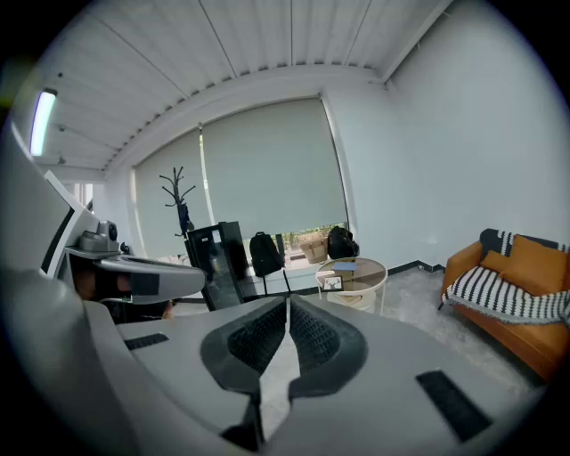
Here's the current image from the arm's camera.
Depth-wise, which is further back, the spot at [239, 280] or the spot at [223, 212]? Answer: The spot at [223, 212]
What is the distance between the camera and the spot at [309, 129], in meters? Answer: 1.61 metres
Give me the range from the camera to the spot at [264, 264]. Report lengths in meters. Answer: 1.56 metres
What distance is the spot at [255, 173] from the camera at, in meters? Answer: 1.69 metres
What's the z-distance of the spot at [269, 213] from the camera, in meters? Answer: 1.74 metres
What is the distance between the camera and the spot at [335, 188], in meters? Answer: 1.68 metres
